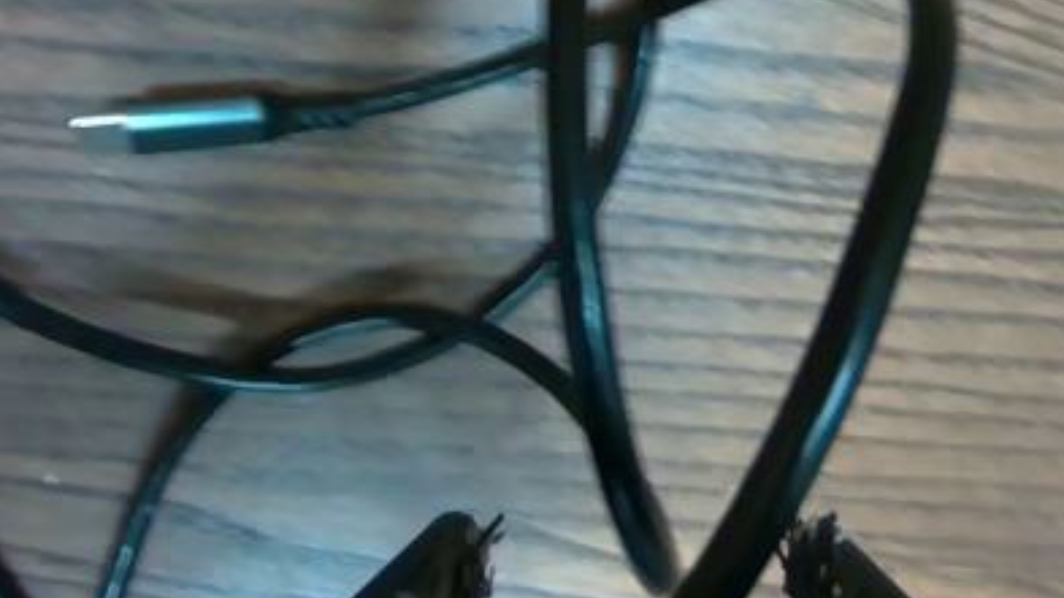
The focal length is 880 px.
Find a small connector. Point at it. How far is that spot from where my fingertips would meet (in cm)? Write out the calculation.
Where the fingertips would meet: at (640, 564), depth: about 9.5 cm
Small connector: at (234, 117), depth: about 15.6 cm
Forward = object depth - fingertip depth = 15.6 - 9.5 = 6.1 cm
Right of the fingertips: about -7.3 cm
Down from the fingertips: about -5.8 cm
Distance = sqrt(forward^2 + right^2 + down^2) = sqrt(6.1^2 + (-7.3)^2 + (-5.8)^2) = 11.1 cm
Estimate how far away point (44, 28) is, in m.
0.149
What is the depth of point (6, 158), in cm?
15.2
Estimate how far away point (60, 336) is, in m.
0.158
